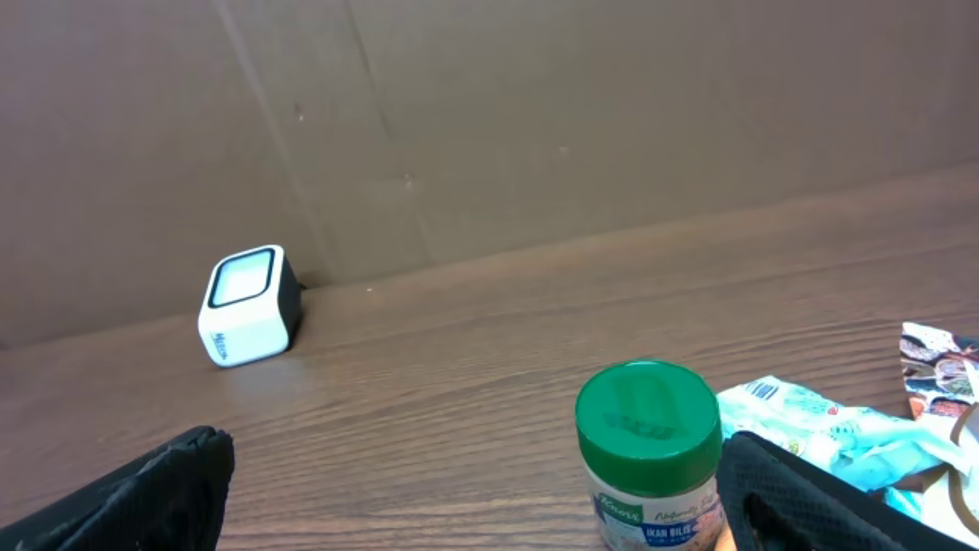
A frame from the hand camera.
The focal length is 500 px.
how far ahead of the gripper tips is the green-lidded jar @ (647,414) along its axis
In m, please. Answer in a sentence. In the gripper's forward direction, the gap from the tips to the green-lidded jar @ (647,414) measures 0.108 m.
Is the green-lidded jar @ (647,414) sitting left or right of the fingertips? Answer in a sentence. Compared with the jaws, the green-lidded jar @ (647,414) is off to the right.
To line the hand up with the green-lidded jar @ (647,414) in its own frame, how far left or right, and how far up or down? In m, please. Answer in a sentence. To line the gripper up with the green-lidded jar @ (647,414) in its own frame, it should move 0.074 m right and 0.081 m down.
